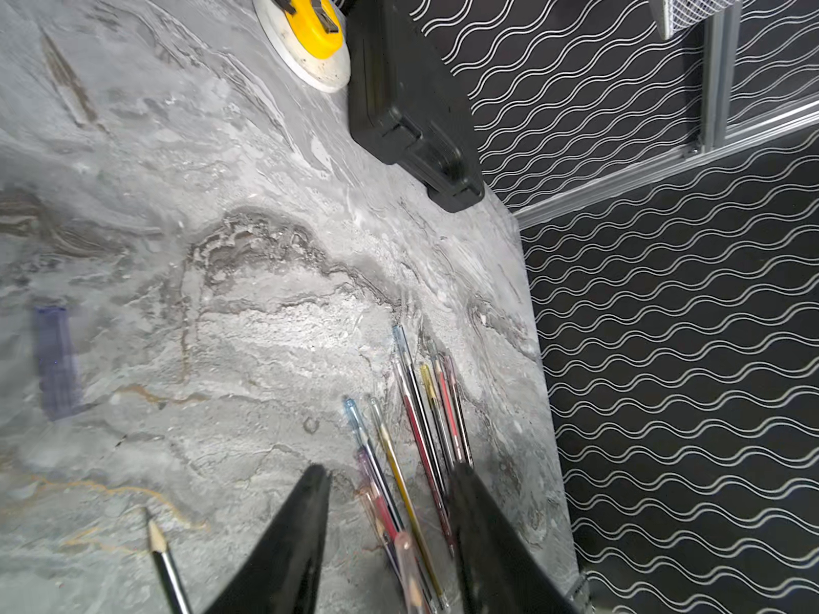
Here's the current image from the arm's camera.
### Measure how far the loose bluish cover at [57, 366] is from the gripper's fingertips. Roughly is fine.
6 inches

